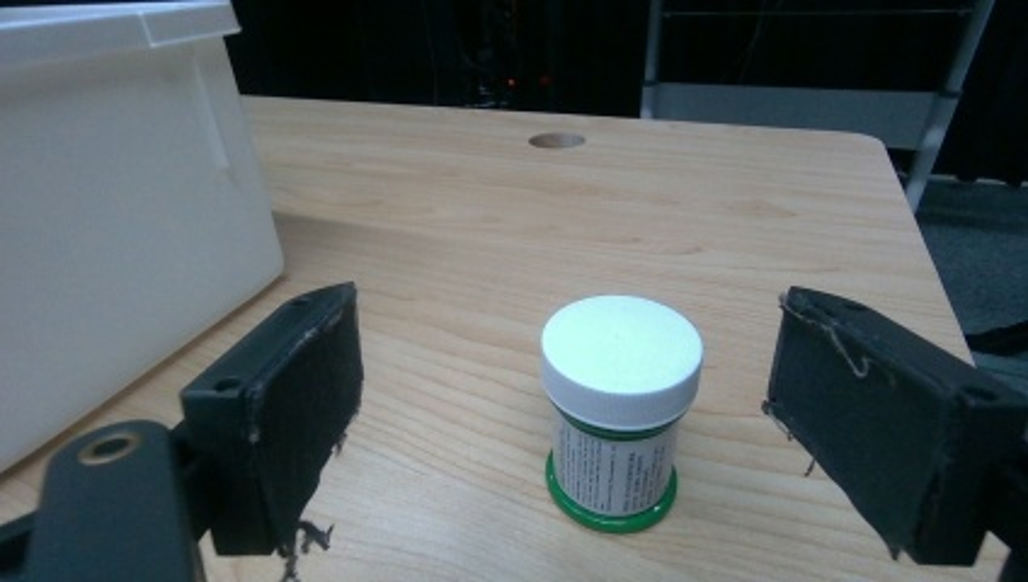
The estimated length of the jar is 0.07 m.
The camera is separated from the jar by 0.12 m.
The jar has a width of 0.03 m.
